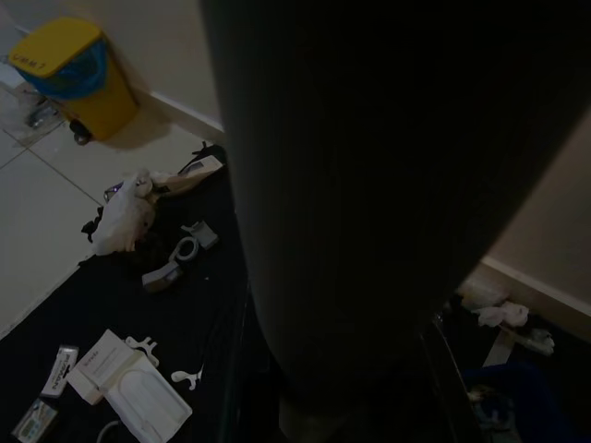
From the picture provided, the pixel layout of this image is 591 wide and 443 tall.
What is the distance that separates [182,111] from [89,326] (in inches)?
23.79

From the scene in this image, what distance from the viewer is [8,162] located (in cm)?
113.4

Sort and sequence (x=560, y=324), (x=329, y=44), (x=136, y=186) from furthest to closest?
(x=136, y=186) → (x=560, y=324) → (x=329, y=44)

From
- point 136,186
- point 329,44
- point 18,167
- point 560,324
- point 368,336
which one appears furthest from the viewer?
point 18,167

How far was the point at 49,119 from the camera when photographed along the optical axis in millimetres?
1197

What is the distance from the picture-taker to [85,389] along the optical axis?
760 millimetres

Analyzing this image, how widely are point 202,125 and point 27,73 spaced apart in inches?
18.53

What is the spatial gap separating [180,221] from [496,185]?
959mm

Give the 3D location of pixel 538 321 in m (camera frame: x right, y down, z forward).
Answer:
(0.472, 0.194, 0.720)

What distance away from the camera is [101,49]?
1012mm

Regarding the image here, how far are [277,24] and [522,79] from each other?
0.025 metres

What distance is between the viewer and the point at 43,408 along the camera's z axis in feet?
2.474

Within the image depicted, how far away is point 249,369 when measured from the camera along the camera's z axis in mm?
64

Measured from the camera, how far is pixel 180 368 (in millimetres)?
766

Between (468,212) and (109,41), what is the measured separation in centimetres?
121.9

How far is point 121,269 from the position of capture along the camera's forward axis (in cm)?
90.0

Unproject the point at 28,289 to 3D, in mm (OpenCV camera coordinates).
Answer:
(-658, 163, 903)

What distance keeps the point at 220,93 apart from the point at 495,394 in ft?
2.449

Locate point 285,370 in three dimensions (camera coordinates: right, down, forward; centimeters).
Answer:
(-0.2, 2.7, 6.7)

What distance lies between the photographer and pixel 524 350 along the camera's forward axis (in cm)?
68.3

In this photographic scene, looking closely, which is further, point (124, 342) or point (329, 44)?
point (124, 342)

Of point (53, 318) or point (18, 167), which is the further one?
point (18, 167)

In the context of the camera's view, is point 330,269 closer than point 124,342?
Yes
